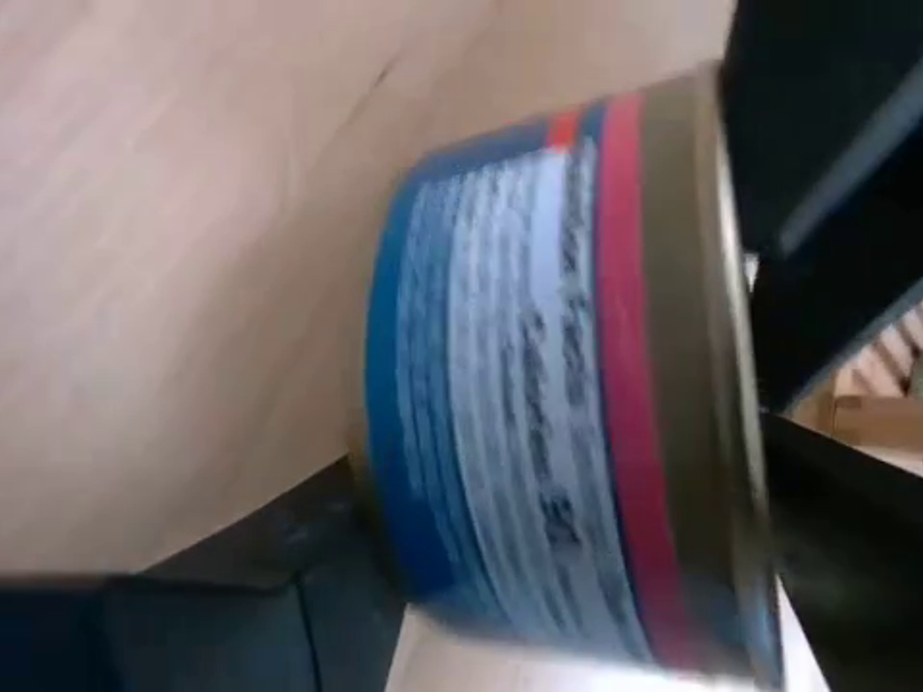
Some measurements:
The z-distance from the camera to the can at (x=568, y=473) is 7 cm.
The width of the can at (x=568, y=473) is 5 cm.
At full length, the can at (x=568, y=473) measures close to 7 cm.
